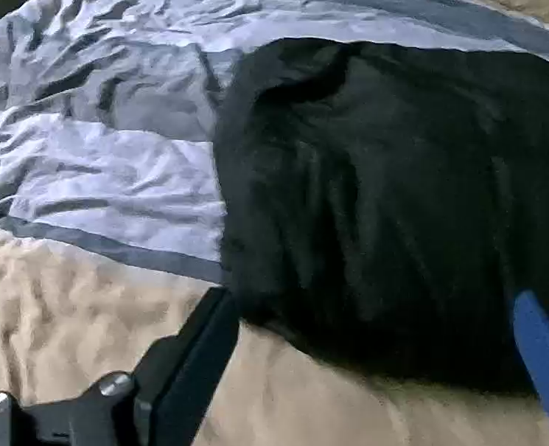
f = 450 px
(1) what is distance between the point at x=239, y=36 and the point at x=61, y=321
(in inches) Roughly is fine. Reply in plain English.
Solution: Straight line: 24 inches.
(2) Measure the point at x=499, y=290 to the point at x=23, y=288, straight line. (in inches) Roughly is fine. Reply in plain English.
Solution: It comes to 16 inches.
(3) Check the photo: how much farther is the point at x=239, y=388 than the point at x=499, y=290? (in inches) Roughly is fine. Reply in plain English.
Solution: The point at x=239, y=388 sits 2 inches further back.
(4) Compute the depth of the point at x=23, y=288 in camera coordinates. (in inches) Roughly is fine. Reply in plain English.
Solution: I'd estimate 16 inches.
